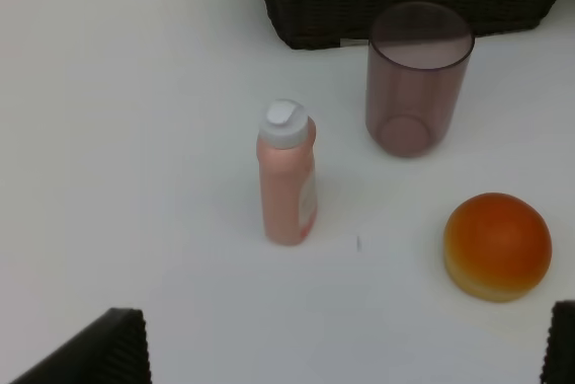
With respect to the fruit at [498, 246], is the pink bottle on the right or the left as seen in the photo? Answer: left
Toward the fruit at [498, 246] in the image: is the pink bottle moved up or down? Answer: down
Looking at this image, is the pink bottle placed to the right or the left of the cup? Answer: left
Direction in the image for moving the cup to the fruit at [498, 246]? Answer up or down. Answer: down
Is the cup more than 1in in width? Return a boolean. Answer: True
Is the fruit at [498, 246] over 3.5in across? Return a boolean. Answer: False
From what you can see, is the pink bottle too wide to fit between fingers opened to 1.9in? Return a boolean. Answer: False
